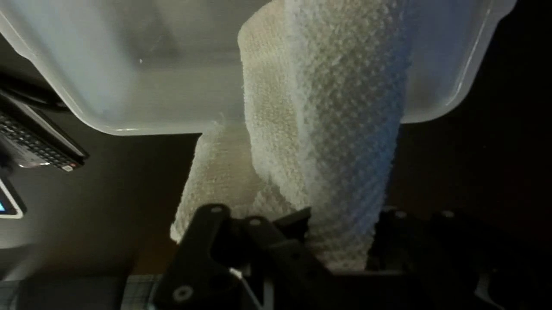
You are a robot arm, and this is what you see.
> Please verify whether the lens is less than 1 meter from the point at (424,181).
Yes.
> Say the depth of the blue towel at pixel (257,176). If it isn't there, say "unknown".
unknown
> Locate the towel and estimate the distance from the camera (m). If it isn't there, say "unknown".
(345,116), 0.129 meters
